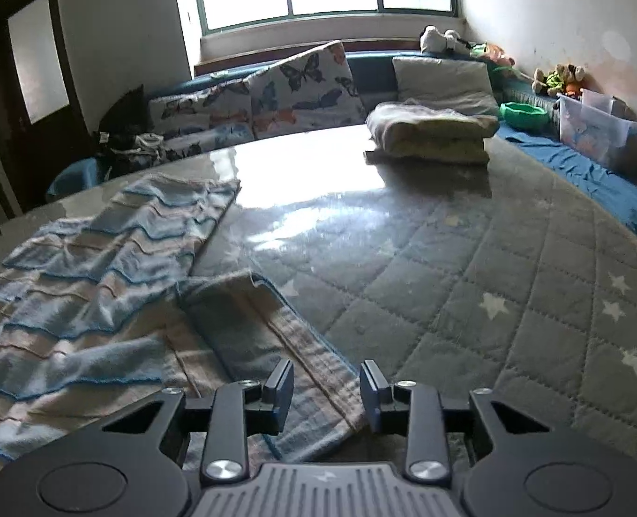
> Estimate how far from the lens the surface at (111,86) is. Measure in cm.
165.3 cm
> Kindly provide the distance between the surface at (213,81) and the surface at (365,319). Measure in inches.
74.8 in
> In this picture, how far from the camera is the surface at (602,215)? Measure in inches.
11.0 in
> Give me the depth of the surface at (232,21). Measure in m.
2.155 m
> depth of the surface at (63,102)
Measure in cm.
191.1 cm
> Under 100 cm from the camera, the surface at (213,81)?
no
